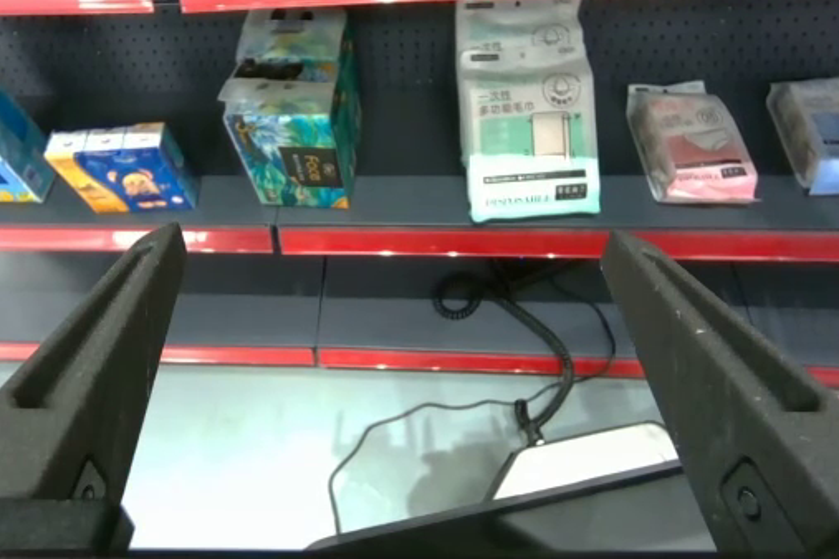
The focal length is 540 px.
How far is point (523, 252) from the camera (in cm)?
74.6
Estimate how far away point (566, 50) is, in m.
0.737
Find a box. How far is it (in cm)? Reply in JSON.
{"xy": [119, 162], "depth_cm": 69.7}
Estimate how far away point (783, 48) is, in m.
0.794
